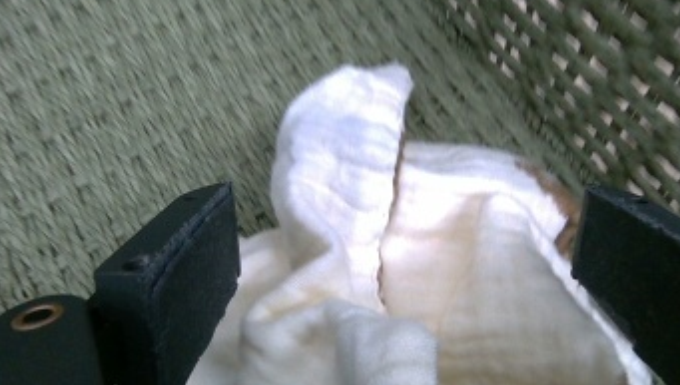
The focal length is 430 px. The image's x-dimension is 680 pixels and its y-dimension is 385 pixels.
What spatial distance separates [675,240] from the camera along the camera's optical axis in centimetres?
6.7

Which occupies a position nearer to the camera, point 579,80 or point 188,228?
point 188,228

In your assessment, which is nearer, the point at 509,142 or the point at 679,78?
the point at 679,78

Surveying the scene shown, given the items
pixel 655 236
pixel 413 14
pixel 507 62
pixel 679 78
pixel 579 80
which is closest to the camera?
pixel 655 236

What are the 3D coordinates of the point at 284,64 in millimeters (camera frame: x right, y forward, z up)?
(-24, 191, 56)

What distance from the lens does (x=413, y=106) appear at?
0.594 ft

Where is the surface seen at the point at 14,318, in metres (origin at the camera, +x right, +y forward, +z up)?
(-0.045, 0.064, -0.018)

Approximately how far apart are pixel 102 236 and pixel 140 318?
12.0 cm

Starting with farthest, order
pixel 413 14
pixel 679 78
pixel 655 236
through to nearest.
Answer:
pixel 413 14 > pixel 679 78 > pixel 655 236

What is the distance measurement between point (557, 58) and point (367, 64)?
3.05 inches

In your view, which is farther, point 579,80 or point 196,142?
point 196,142

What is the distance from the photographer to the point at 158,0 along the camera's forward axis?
0.666 feet

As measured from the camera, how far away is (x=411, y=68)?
0.614 feet

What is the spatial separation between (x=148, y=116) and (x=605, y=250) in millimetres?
173

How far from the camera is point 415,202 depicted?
0.376 feet

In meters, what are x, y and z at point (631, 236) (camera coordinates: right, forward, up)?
(0.054, 0.077, -0.008)

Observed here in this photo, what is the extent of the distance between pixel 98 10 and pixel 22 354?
0.192 m

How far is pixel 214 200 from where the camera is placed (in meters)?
0.088

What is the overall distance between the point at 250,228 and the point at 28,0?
0.152 metres

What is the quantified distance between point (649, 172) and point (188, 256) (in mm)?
147

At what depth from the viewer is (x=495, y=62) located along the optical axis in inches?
6.96

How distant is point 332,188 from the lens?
0.385 ft

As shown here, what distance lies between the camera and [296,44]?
0.635 feet
